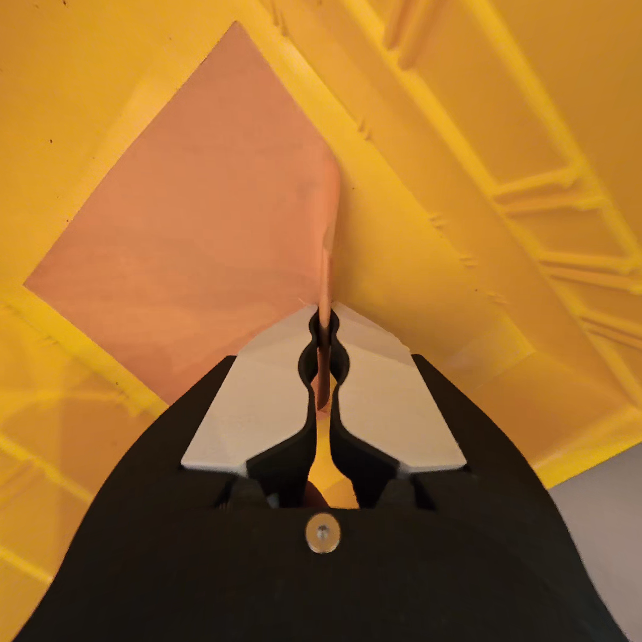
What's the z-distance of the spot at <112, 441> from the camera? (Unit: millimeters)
150 mm
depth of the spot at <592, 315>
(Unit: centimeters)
8.3 cm
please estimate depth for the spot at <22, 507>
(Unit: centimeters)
11.4 cm
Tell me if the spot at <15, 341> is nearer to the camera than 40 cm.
yep
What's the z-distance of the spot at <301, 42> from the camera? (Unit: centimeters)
10.5 cm
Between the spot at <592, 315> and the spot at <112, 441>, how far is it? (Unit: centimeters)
20.8 cm
